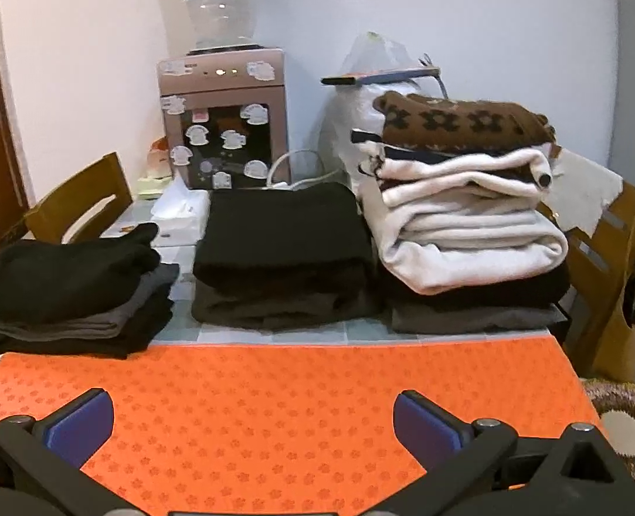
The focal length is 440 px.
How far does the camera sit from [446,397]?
0.466 meters

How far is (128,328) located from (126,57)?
2.771 feet

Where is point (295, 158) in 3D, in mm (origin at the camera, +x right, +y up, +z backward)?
(-47, 230, -995)

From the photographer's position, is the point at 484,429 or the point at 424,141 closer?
the point at 484,429

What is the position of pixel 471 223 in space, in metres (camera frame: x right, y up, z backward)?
(0.192, 0.045, -0.518)

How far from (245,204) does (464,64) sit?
82.2 cm

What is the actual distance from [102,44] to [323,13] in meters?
0.590

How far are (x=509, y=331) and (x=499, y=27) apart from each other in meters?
0.903

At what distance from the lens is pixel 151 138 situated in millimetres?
1108

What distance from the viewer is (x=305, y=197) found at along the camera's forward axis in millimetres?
627

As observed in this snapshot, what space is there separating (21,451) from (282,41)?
1.125 m

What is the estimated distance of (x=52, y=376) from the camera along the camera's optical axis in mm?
474

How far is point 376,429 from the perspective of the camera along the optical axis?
427 mm

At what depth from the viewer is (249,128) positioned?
0.905 meters

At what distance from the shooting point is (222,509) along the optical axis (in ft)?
1.105

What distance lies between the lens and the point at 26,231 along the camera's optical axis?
2899 mm

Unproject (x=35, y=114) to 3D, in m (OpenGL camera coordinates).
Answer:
(-0.806, 0.445, -1.038)

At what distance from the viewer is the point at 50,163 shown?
3.647ft

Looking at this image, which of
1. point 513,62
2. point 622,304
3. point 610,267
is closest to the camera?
point 622,304

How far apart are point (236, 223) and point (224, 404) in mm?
243

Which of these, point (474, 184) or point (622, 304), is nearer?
point (474, 184)

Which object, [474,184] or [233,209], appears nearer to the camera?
[474,184]

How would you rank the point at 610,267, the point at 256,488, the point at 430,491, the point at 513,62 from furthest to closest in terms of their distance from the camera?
the point at 513,62 > the point at 610,267 > the point at 256,488 > the point at 430,491
